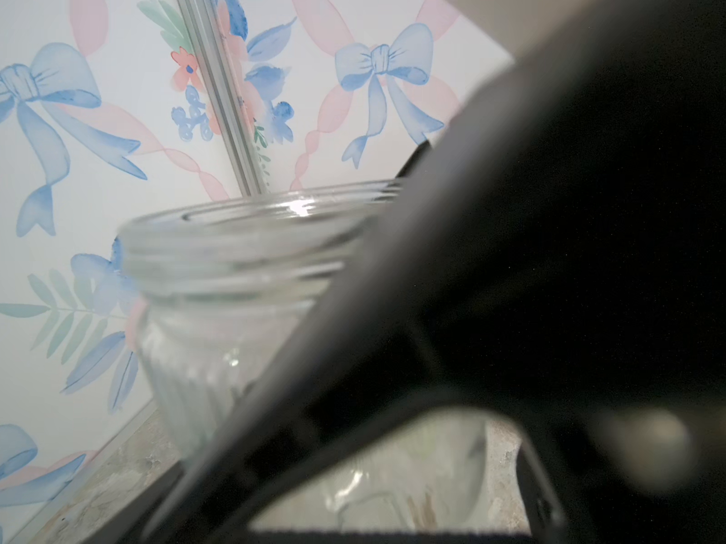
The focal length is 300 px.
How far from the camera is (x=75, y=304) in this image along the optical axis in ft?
1.301

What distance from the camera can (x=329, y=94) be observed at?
46.4 centimetres

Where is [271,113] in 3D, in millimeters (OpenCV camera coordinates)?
(-153, -249, 522)

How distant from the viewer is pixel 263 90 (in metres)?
0.508

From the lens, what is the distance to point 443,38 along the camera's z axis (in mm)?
370

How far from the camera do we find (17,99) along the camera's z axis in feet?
1.091

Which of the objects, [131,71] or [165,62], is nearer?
[131,71]

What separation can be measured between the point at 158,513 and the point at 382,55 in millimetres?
471

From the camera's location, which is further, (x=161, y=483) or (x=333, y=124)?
(x=333, y=124)

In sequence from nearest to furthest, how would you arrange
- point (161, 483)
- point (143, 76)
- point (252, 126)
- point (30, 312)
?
point (161, 483)
point (30, 312)
point (143, 76)
point (252, 126)

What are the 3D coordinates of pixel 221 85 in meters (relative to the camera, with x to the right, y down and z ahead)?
(-0.229, -0.284, 0.508)

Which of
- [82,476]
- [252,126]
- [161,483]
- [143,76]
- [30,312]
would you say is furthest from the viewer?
[252,126]

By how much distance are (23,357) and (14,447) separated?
3.92 inches

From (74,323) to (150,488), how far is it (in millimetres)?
441

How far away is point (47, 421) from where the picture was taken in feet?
1.263

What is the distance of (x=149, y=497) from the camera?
79mm

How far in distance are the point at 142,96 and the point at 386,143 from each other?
0.344 m

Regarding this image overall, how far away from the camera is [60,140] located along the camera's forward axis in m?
0.366

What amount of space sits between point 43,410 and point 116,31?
45.0 cm

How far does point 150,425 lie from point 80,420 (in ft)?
0.269

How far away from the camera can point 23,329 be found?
357 mm

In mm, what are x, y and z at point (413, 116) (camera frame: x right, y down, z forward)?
(72, -205, 431)
